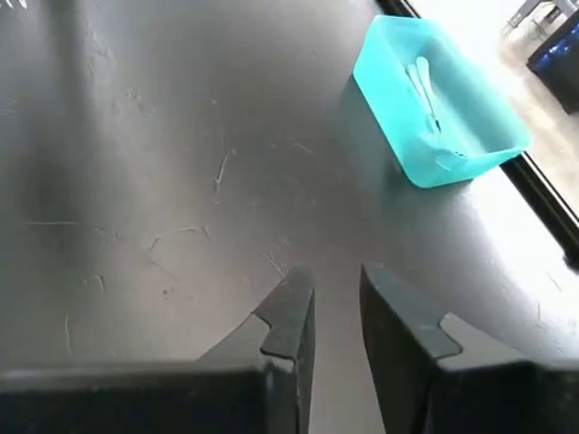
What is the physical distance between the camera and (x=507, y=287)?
0.38m

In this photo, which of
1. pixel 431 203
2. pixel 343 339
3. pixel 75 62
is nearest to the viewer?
pixel 343 339

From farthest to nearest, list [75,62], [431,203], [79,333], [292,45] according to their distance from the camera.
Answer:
[292,45]
[431,203]
[75,62]
[79,333]

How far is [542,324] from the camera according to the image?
0.37 m

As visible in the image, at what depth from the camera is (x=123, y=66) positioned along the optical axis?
347 millimetres

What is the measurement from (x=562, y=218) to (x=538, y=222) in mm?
38

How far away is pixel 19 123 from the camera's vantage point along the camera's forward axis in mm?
291

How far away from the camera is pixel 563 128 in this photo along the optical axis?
2325mm

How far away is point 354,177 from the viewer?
0.38m

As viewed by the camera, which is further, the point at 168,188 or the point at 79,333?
the point at 168,188

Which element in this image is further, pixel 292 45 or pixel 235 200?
pixel 292 45

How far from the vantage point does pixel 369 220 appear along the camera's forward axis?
14.13 inches

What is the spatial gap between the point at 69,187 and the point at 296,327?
10.43 inches

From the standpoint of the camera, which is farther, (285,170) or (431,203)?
(431,203)

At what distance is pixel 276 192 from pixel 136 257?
12.5 cm

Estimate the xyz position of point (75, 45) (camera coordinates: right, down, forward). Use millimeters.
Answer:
(-184, -148, 341)

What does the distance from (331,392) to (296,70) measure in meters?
0.32

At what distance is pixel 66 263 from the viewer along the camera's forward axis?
0.843 feet

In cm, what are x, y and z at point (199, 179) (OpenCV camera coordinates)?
(-7.2, -3.1, 32.0)

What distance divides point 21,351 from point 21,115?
0.566 ft

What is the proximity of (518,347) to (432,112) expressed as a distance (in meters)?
0.27

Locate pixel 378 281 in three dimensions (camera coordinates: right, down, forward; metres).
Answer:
(0.020, 0.014, 0.087)

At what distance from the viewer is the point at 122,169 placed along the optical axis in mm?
301
